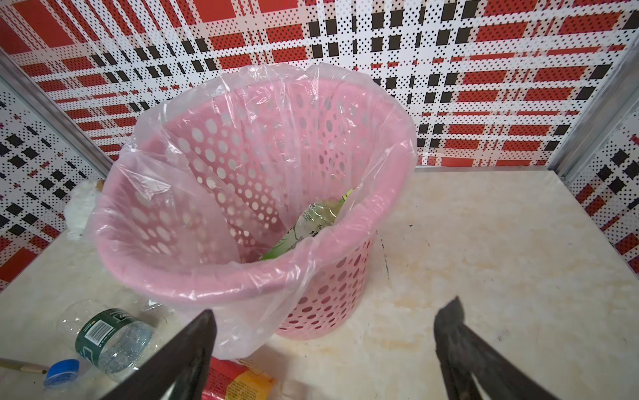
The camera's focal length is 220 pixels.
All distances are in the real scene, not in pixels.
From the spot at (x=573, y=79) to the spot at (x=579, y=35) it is 6.9cm.
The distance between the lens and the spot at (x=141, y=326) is 34.5cm.
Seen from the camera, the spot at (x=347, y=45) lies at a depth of 40.3cm.
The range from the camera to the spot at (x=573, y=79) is 38.1cm.
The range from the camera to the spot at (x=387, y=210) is 14.5cm.
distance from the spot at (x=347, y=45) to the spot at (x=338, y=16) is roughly 4.4cm
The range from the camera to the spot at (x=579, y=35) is 34.0cm.
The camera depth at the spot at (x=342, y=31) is 38.9cm.
